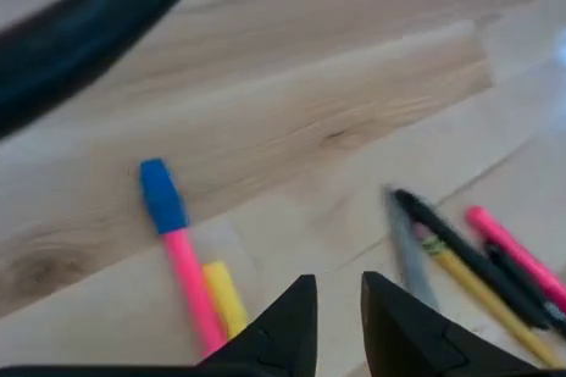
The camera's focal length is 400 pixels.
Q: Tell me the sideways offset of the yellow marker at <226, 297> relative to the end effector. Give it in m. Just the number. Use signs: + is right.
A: -0.040
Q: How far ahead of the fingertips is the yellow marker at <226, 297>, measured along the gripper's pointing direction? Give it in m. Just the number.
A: 0.028
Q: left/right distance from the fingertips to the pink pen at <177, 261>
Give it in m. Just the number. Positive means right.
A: -0.055
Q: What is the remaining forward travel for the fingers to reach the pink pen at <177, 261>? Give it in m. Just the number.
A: 0.026
